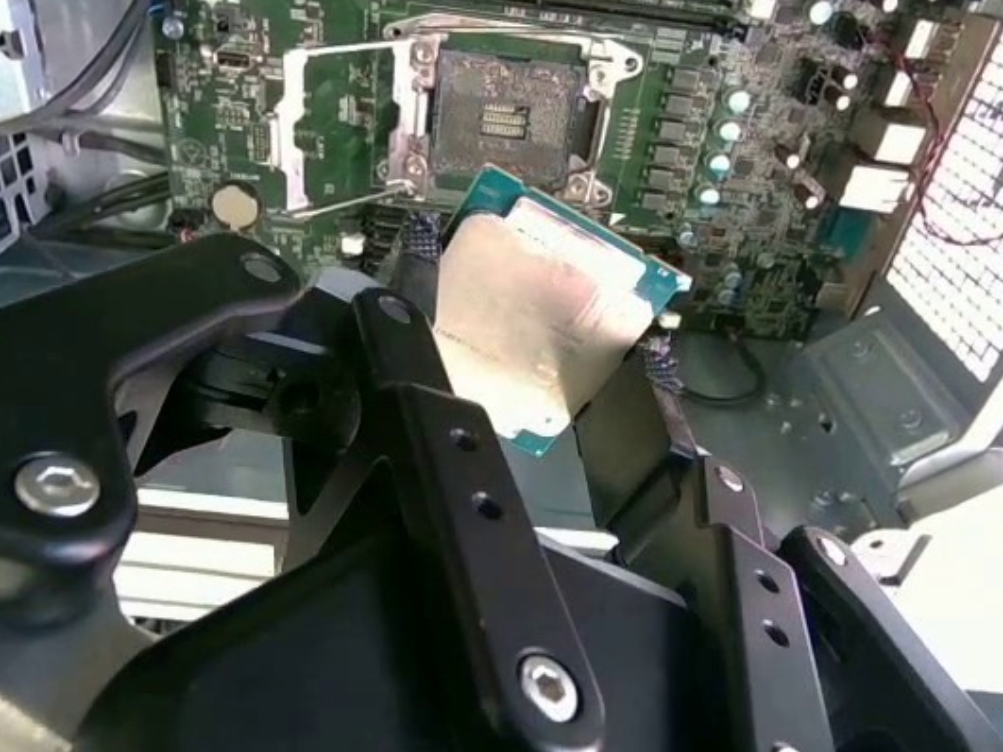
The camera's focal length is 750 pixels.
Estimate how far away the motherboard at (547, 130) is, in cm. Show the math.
Actual size ≈ 28.6 cm
Edge pixels: (169, 130), (850, 130)
Apparent size = 850 − 169 = 681 px
Depth = focal length × actual size ÷ apparent size = 750 × 28.6 ÷ 681 = 31.5 cm
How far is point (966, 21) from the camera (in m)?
0.27
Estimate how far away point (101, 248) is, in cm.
36.5
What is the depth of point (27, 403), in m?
0.07
